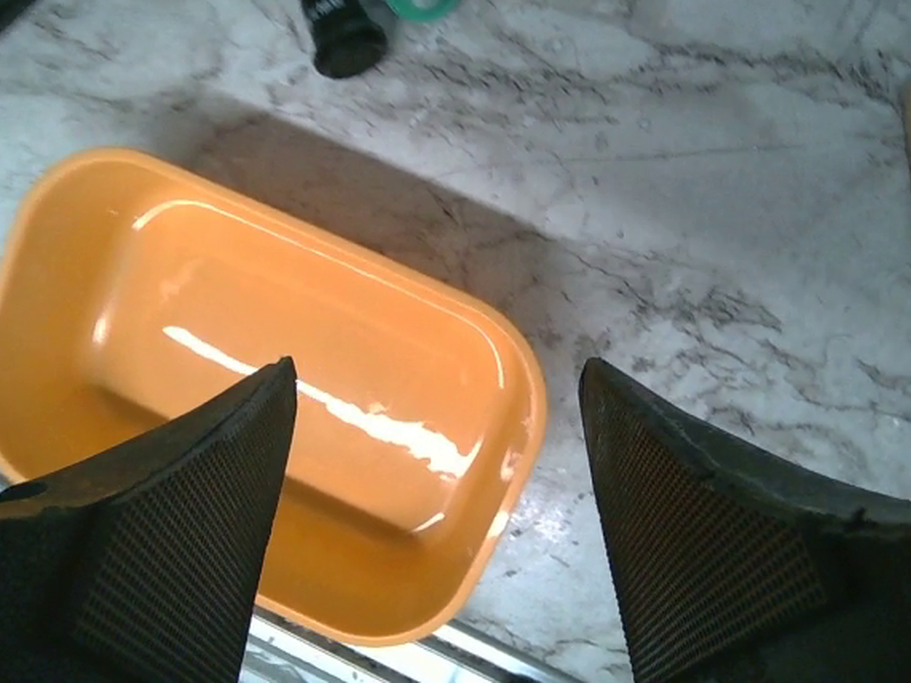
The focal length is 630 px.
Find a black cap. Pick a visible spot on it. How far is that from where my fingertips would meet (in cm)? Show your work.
Where the fingertips would meet: pixel (422, 379), depth ≈ 14.9 cm
Black cap: pixel (350, 40), depth ≈ 27.9 cm
Ahead = object depth - fingertip depth = 27.9 - 14.9 = 13.0 cm
Right of the fingertips ≈ -3.8 cm
Down from the fingertips ≈ -13.5 cm
Straight-line distance = sqrt(ahead^2 + right^2 + down^2) = sqrt(13.0^2 + (-3.8)^2 + (-13.5)^2) = 19.1 cm
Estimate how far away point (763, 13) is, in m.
0.29
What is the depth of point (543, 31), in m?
0.30
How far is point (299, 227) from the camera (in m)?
0.26
